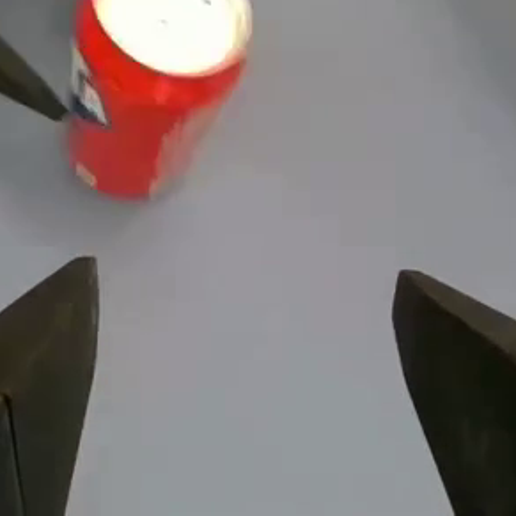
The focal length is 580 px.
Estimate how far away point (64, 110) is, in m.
0.247
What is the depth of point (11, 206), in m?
0.281
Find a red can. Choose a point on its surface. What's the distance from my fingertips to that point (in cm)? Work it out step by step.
Where the fingertips would meet: at (258, 298), depth ≈ 10.9 cm
Red can: at (164, 31), depth ≈ 18.2 cm
Ahead = object depth - fingertip depth = 18.2 - 10.9 = 7.3 cm
Right of the fingertips ≈ -2.3 cm
Down from the fingertips ≈ -7.2 cm
Straight-line distance = sqrt(ahead^2 + right^2 + down^2) = sqrt(7.3^2 + (-2.3)^2 + (-7.2)^2) = 10.5 cm
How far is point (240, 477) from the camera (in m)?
0.262
